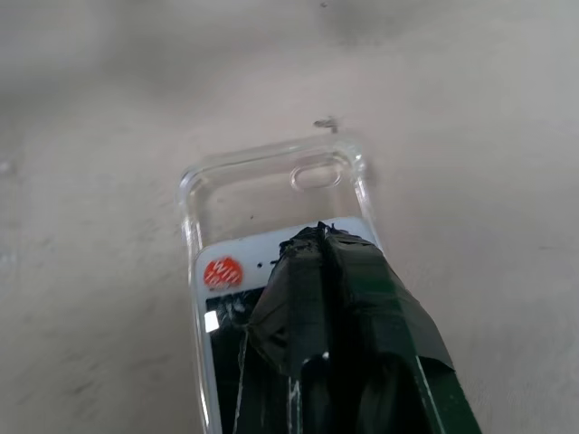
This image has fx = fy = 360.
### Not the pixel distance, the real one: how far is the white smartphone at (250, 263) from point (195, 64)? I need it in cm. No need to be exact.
About 7 cm

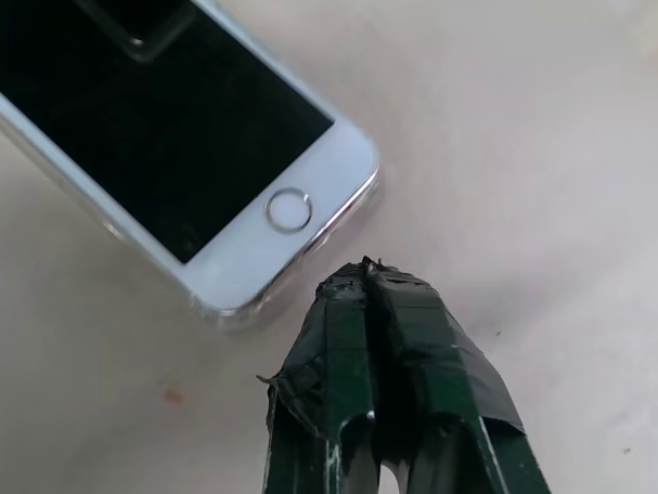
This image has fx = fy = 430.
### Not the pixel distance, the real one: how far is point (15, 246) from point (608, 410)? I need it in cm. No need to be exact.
About 16 cm

